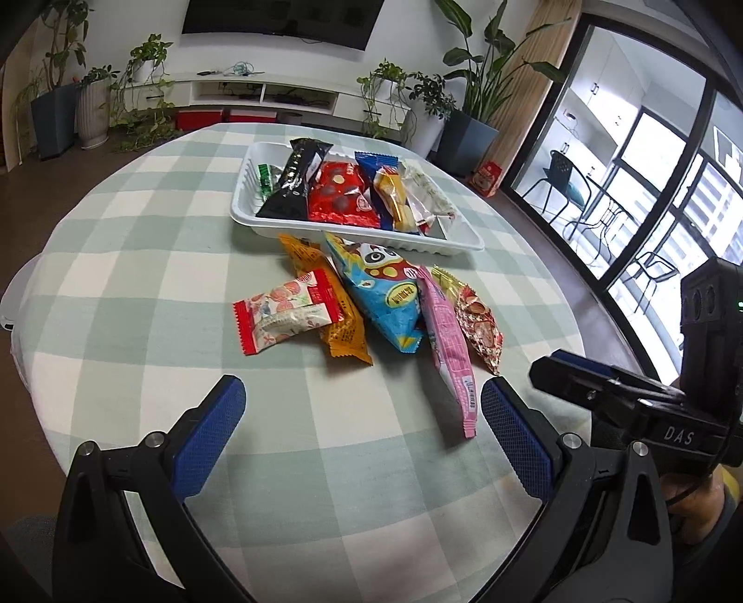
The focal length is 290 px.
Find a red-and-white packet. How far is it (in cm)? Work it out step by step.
Pixel: (303, 304)
Opposite edges: (275, 287), (293, 334)
Apparent size = √((293 − 275)² + (334 − 287)²) = 50 px
Physical size ≈ 3.4 cm
Depth = focal length × physical size ÷ apparent size = 290 × 3.4 ÷ 50 = 19.7 cm
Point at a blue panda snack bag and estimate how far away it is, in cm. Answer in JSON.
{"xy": [383, 283], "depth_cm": 19.3}
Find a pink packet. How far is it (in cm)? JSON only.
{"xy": [447, 340], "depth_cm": 17.4}
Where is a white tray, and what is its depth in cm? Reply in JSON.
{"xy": [246, 200], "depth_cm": 24.9}
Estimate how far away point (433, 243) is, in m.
0.277
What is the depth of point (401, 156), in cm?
52.4
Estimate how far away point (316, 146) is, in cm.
28.4
